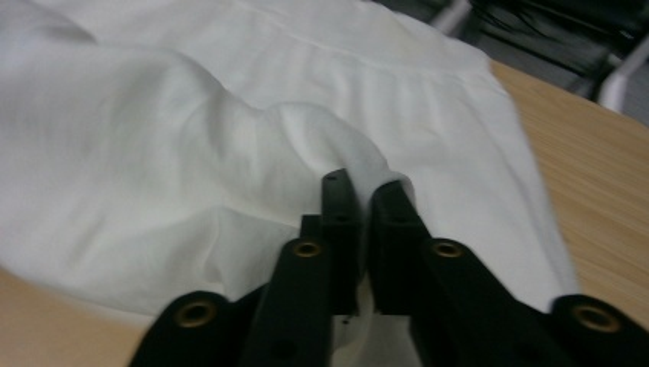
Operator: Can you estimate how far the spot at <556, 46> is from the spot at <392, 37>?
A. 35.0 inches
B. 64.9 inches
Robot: B.
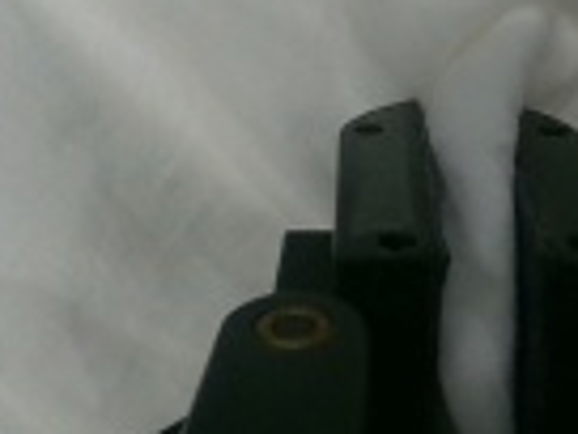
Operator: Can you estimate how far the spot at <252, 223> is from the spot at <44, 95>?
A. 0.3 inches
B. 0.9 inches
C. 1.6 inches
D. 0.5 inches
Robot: C.
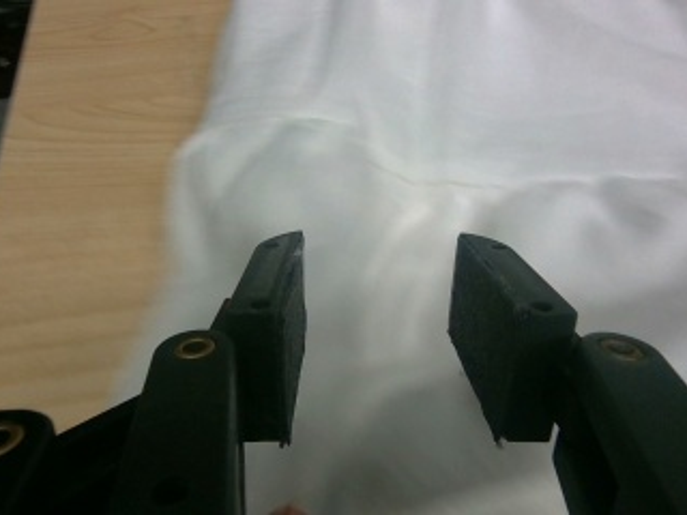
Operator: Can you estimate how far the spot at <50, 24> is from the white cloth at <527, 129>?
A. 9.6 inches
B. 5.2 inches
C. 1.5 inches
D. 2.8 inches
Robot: A.
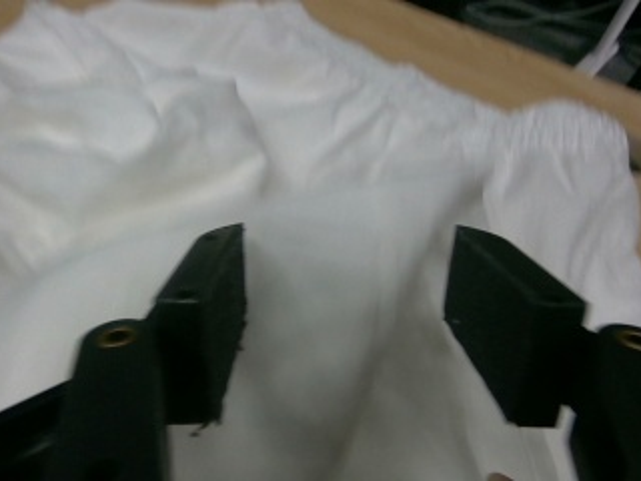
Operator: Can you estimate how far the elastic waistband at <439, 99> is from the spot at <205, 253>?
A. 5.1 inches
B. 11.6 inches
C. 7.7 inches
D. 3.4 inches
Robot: B.
